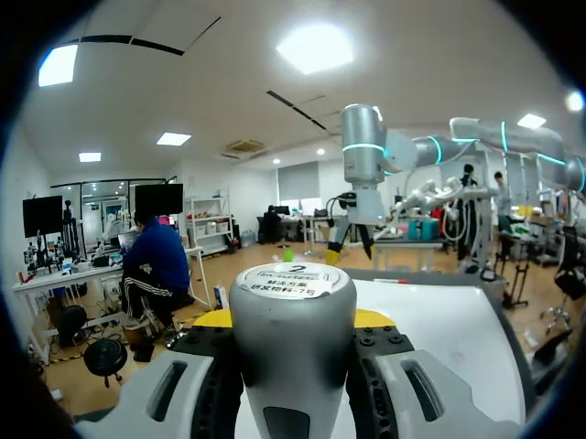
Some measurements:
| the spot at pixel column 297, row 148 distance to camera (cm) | 449.8 |
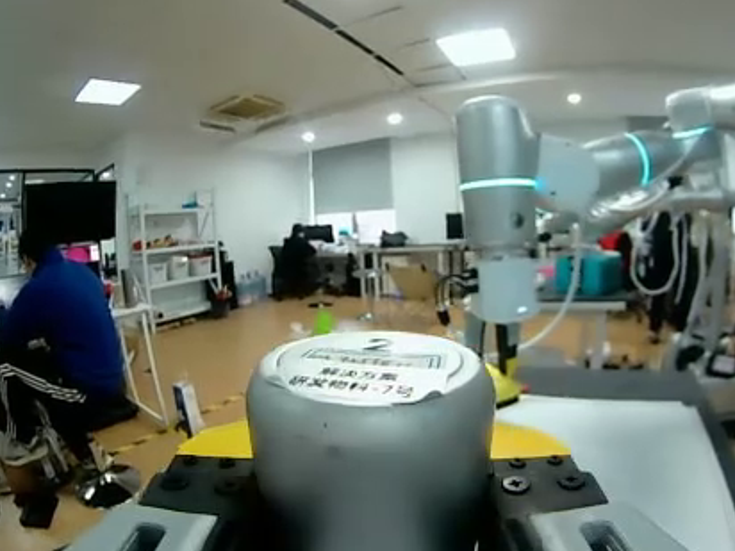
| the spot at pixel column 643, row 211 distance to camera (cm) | 118.2 |
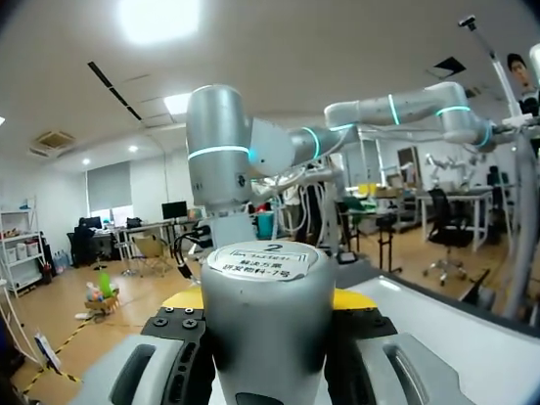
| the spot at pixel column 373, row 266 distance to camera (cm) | 61.5 |
